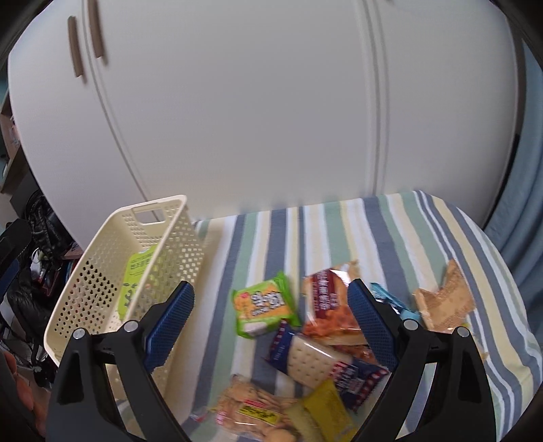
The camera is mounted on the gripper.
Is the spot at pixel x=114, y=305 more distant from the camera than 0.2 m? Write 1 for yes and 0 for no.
1
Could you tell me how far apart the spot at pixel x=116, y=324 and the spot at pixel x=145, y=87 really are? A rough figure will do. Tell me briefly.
Around 0.38 m, point to point.
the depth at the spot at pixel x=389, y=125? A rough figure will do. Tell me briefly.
Maybe 0.27 m.
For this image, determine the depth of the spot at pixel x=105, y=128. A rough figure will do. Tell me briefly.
About 0.26 m from the camera.
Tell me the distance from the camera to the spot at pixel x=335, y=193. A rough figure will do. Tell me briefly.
Somewhere near 0.36 m.
